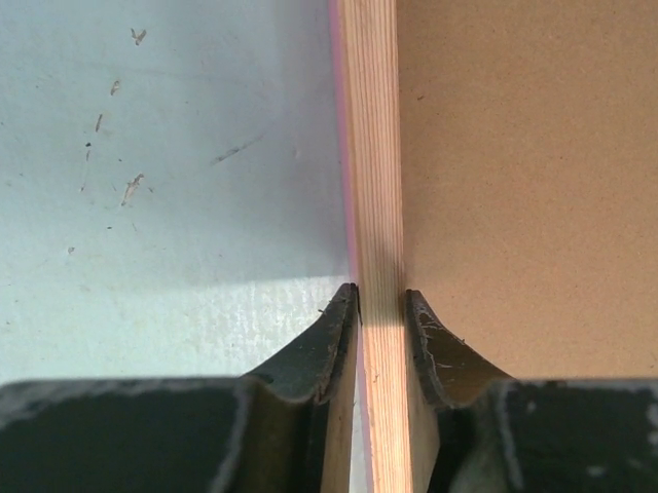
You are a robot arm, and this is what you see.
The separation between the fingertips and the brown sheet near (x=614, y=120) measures 0.103 metres.
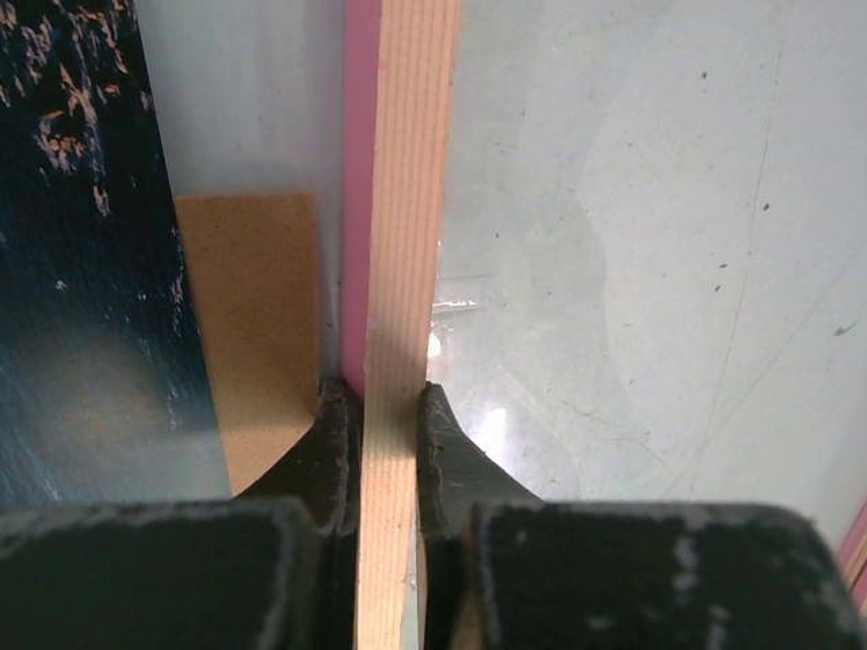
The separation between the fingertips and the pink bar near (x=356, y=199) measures 0.054 metres.
